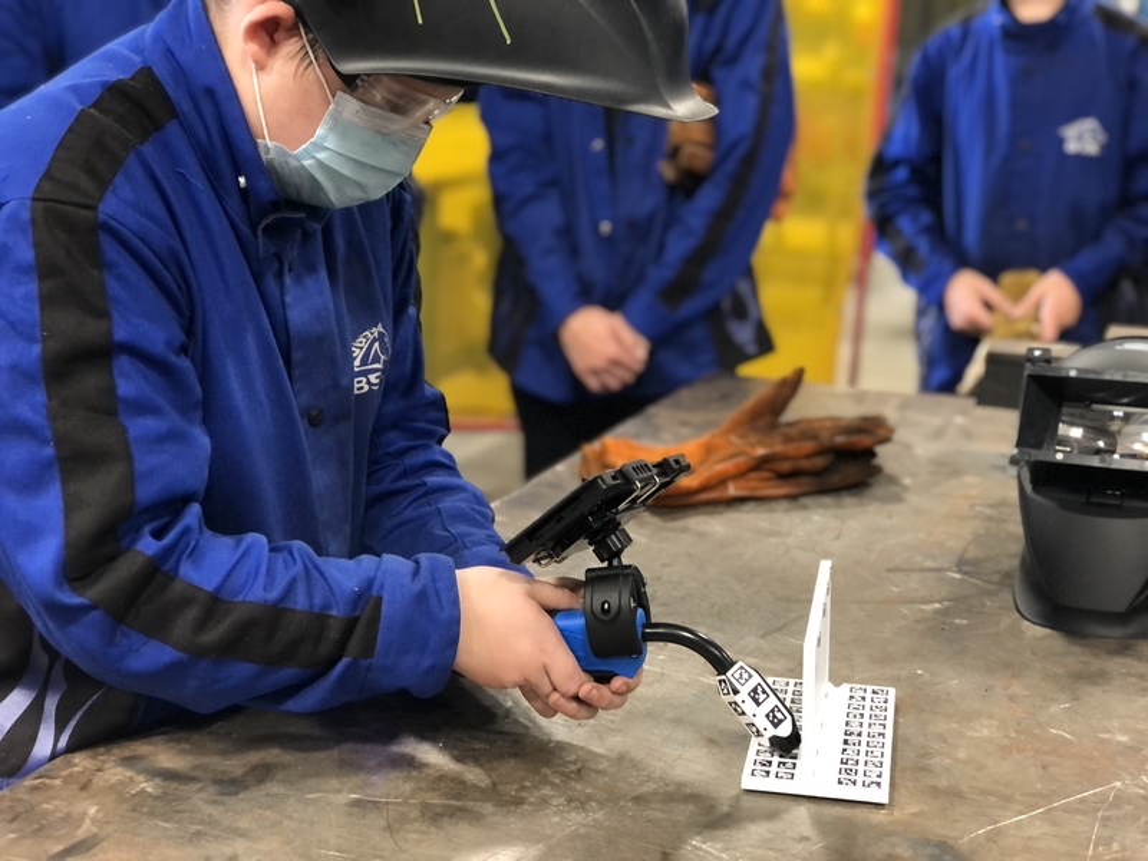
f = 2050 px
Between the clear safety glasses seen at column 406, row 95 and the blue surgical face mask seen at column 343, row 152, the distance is 7cm.
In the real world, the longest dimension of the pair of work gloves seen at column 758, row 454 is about 34cm.
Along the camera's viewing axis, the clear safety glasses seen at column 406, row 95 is 153cm out.
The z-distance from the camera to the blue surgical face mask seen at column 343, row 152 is 155cm.
